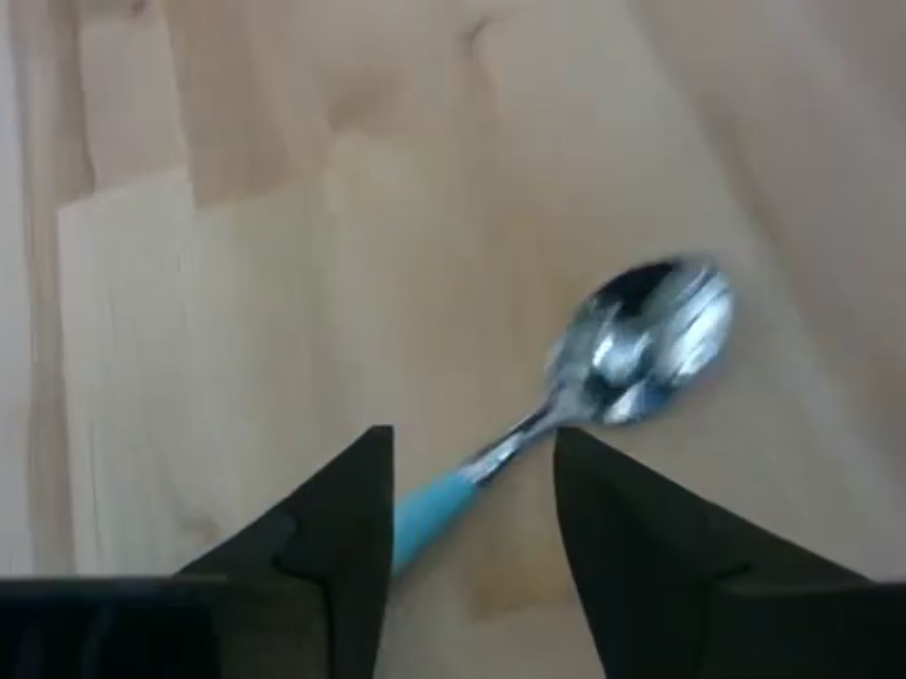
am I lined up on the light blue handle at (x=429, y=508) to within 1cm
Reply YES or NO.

NO.

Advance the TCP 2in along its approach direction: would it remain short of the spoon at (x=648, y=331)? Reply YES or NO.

NO.

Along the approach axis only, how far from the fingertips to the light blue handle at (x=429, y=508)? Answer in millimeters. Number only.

13

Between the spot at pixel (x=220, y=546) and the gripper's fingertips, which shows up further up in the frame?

The gripper's fingertips.

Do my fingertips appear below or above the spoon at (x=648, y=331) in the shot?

Below.

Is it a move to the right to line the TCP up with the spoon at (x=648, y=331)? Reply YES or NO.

YES.

